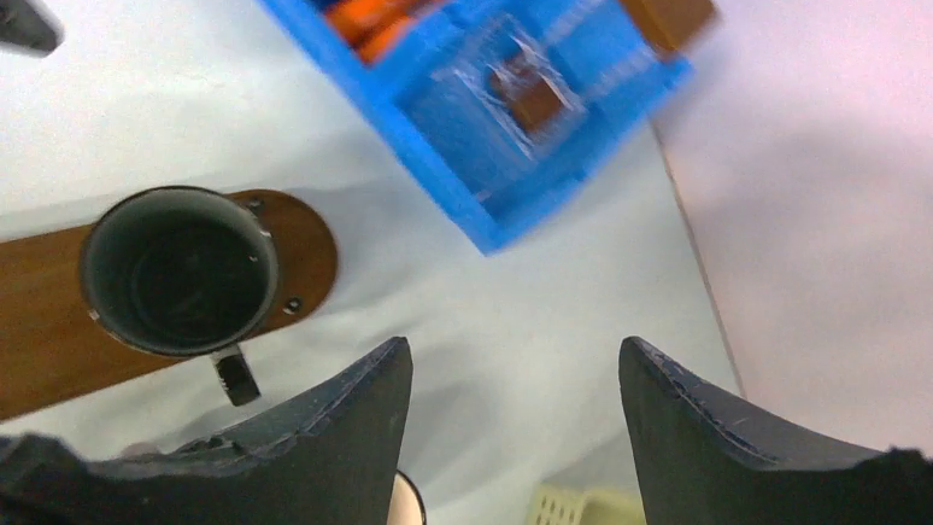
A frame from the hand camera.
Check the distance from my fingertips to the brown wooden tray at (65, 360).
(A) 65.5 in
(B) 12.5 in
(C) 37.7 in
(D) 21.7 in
B
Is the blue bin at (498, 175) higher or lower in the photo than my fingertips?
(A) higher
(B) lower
A
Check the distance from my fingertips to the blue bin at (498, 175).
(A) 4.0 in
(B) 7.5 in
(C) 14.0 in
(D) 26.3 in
C
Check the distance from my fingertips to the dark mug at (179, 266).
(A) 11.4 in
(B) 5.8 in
A
